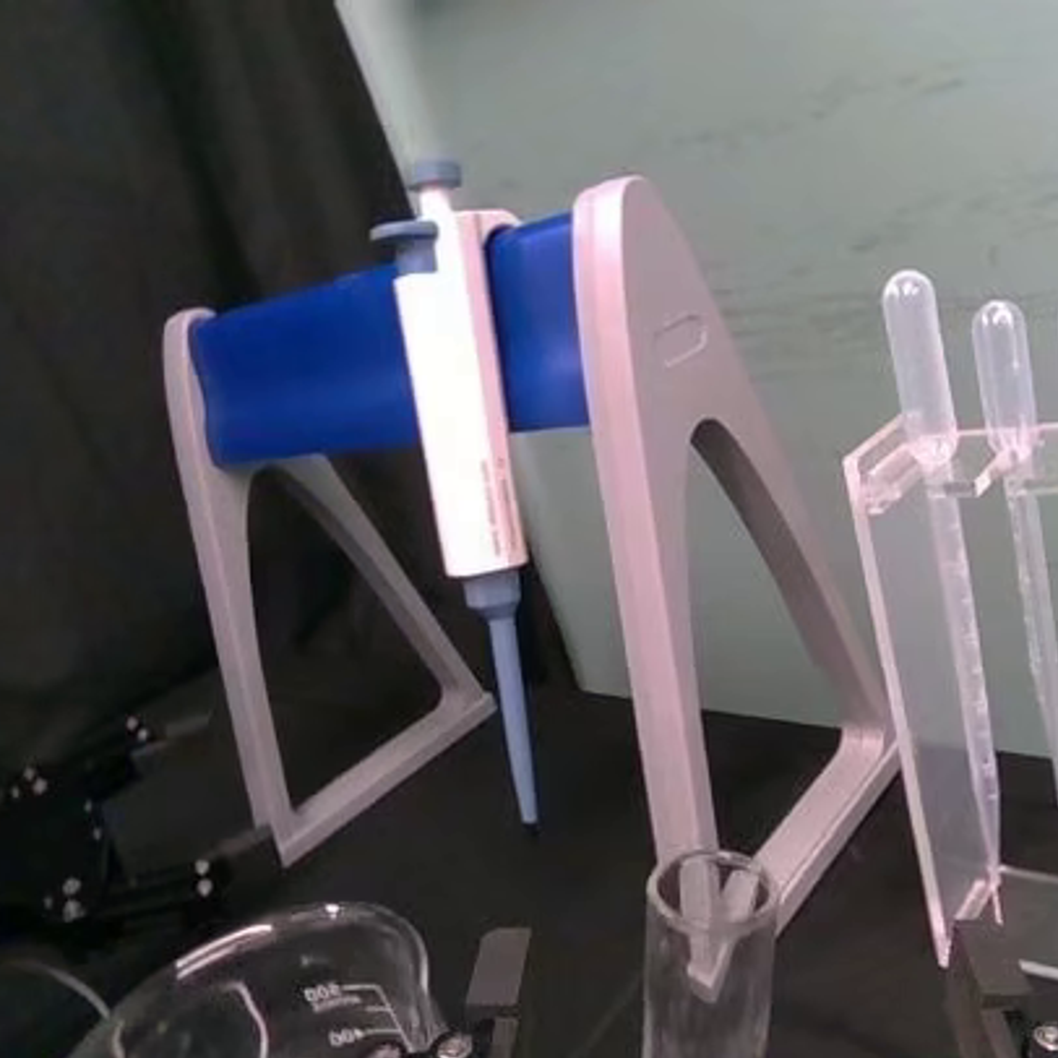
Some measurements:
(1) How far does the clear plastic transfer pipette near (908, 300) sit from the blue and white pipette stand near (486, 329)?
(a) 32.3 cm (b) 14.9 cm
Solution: b
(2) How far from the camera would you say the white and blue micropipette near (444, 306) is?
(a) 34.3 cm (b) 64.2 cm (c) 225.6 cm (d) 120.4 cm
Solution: a
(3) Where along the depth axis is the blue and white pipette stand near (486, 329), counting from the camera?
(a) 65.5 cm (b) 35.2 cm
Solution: b
